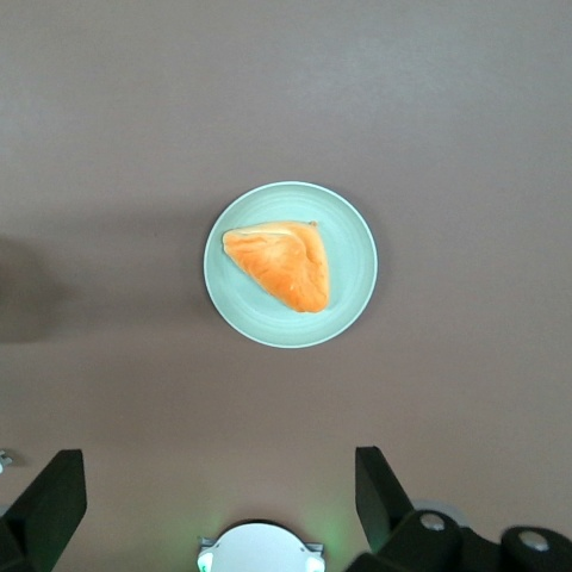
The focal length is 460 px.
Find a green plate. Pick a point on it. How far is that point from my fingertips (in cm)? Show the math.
Where the fingertips would meet: pixel (224, 444), depth: about 15.5 cm
Green plate: pixel (252, 310), depth: about 56.2 cm
Ahead = object depth - fingertip depth = 56.2 - 15.5 = 40.7 cm
Right of the fingertips: about 0.8 cm
Down from the fingertips: about -2.5 cm
Total distance = sqrt(ahead^2 + right^2 + down^2) = sqrt(40.7^2 + 0.8^2 + (-2.5)^2) = 40.8 cm
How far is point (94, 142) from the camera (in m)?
0.53
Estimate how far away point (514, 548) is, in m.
0.09
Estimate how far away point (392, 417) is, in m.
0.61
